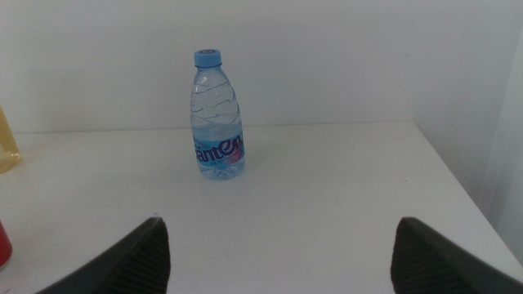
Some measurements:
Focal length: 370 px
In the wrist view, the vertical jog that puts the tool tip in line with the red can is 14.9 centimetres down.
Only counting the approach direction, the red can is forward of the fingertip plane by 20.6 centimetres.
